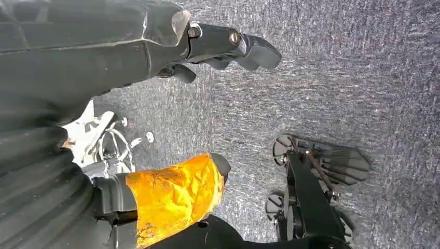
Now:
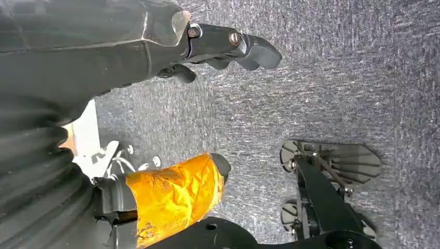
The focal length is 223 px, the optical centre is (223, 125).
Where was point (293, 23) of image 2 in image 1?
[306, 16]
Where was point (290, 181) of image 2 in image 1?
[279, 174]
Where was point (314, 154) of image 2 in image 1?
[307, 152]
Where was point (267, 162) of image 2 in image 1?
[260, 152]
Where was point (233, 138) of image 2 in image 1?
[228, 125]
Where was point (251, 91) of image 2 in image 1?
[253, 80]
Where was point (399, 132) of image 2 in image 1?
[392, 141]
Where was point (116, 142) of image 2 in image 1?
[111, 113]
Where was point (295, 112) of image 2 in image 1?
[294, 107]
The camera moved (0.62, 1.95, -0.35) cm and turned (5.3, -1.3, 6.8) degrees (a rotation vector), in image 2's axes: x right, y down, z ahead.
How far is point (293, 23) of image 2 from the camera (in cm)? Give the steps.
Match in image 1: (306, 16)
Lens distortion: small
Without the rotation = (306, 16) rotated by (-5.3, 1.3, -6.8) degrees = (296, 31)
Shift in y = 31 − 23 = 8 px, too small to triangulate
Depth by eye ≈ 56.4 cm
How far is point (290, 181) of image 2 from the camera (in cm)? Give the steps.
Match in image 1: (279, 174)
Lens distortion: small
Without the rotation = (279, 174) rotated by (-5.3, 1.3, -6.8) degrees = (293, 189)
Shift in y = 189 − 181 = 8 px, too small to triangulate
Depth by eye ≈ 64.6 cm
